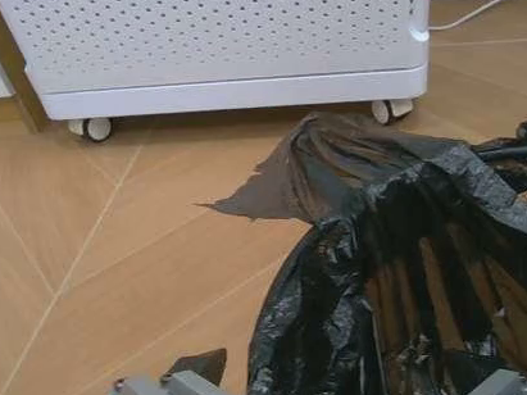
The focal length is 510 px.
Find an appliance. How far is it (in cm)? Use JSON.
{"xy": [207, 5], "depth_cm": 62.8}
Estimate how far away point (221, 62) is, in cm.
68.3
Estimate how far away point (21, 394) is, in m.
0.477
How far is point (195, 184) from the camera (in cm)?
68.0
